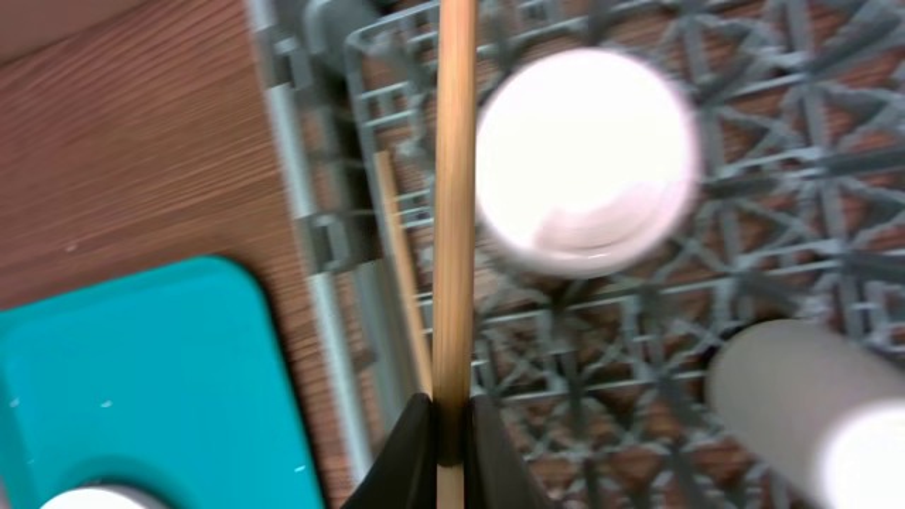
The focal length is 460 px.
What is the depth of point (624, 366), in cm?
28.4
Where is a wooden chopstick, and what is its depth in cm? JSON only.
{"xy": [454, 170], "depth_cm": 8.3}
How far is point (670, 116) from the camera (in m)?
0.193
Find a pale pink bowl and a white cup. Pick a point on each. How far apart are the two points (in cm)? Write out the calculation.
Pale pink bowl: pixel (587, 156), depth ≈ 20.1 cm
White cup: pixel (813, 412), depth ≈ 18.0 cm
Gap in the image plane ≈ 13.5 cm
Depth gap = 20.1 − 18.0 = 2.1 cm
Distance = √(gap in the image plane² + depth gap²) = √(13.5² + 2.1²) = 13.7 cm
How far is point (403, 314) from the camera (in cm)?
29.8
